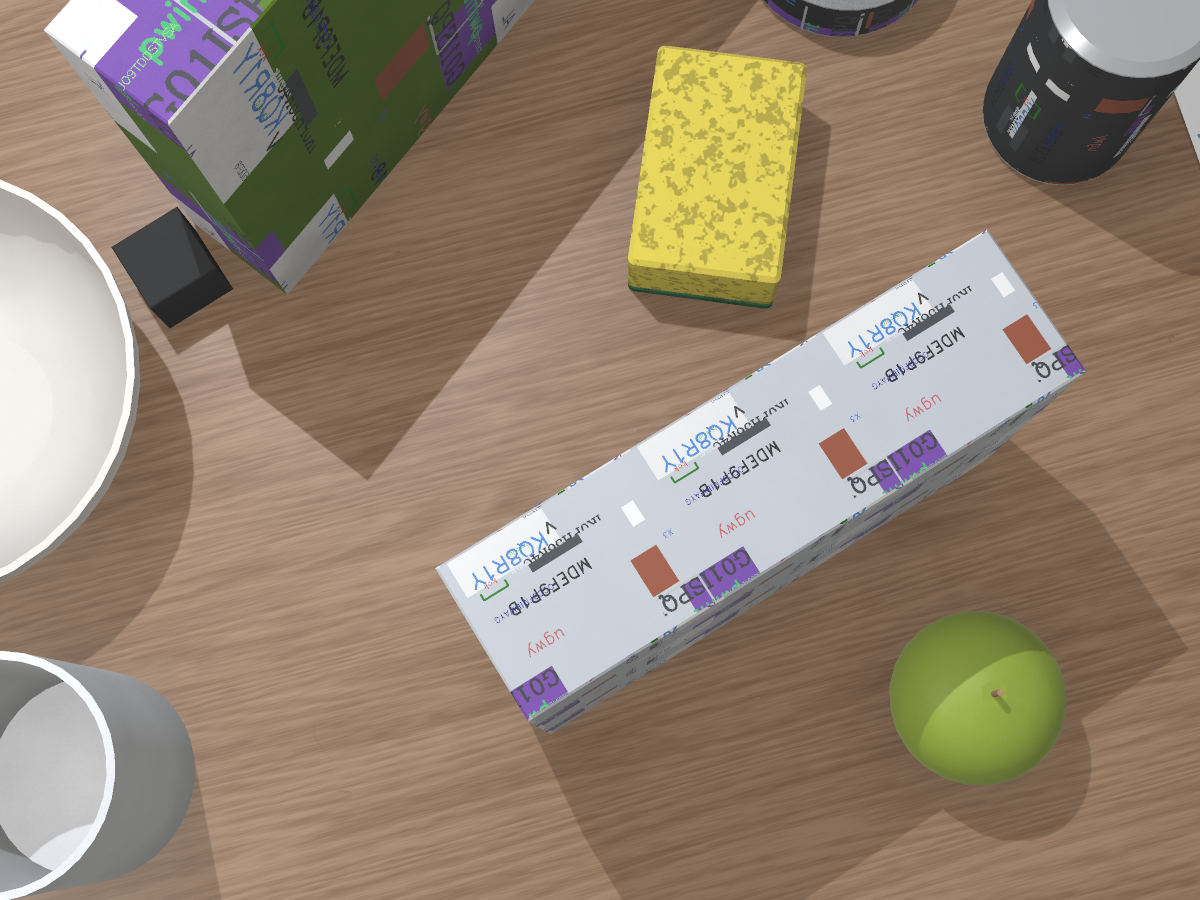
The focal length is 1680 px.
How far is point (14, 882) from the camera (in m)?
0.619
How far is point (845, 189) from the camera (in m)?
0.729
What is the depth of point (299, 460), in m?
0.709
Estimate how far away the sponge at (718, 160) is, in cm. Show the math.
Physical size ~ 10.2 cm
Edges: (700, 299), (732, 54)
Apparent size = sqrt((732 - 700)**2 + (299 - 54)**2) = 247 px
Depth = focal length * physical size / apparent size = 1680 * 10.2 / 247 = 69.4 cm
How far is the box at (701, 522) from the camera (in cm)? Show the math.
Physical size ~ 21.3 cm
Edges: (487, 654), (1044, 311)
Apparent size = sqrt((1044 - 487)**2 + (654 - 311)**2) = 654 px
Depth = focal length * physical size / apparent size = 1680 * 21.3 / 654 = 54.7 cm
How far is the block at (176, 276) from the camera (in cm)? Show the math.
Physical size ~ 4.2 cm
Edges: (146, 226), (198, 310)
Apparent size = sqrt((198 - 146)**2 + (310 - 226)**2) = 99 px
Depth = focal length * physical size / apparent size = 1680 * 4.2 / 99 = 71.3 cm
